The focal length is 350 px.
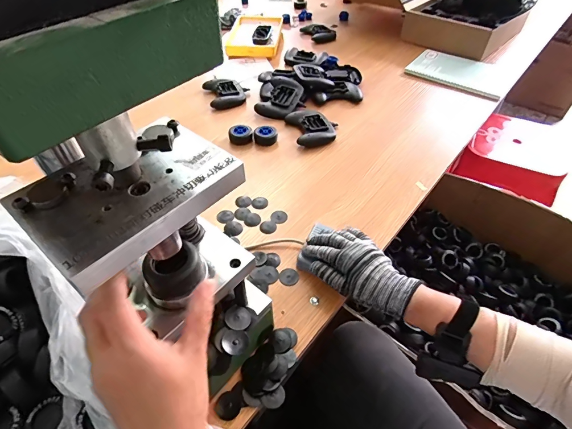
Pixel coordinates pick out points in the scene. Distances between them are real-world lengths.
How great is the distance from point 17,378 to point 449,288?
897 mm

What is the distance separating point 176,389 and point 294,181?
512 mm

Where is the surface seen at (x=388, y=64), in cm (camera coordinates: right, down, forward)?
(33.4, -49.0, 113.8)

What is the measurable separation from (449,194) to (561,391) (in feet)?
2.827

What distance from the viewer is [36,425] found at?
0.383 m

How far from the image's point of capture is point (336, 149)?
802mm

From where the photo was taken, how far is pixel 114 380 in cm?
22.9

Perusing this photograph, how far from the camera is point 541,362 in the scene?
379 millimetres

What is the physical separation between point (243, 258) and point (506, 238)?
40.45 inches

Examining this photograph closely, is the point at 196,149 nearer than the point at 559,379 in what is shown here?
Yes

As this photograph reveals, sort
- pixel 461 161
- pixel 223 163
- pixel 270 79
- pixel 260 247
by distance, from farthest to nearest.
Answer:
pixel 461 161
pixel 270 79
pixel 260 247
pixel 223 163

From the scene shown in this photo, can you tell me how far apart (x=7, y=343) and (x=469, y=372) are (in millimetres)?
561

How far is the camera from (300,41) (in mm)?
1242

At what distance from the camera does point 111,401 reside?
23.3 centimetres

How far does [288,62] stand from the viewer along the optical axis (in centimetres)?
110.5

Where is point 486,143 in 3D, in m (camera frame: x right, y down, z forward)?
(0.794, -0.282, 1.376)

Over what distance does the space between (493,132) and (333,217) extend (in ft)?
3.607

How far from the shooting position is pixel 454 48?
1207 millimetres

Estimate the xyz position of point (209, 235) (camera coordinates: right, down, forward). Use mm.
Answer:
(-86, 23, 390)

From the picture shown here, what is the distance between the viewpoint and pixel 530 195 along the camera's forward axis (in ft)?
3.907

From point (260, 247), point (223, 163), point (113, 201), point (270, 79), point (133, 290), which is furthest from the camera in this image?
point (270, 79)

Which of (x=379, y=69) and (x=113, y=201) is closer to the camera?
(x=113, y=201)
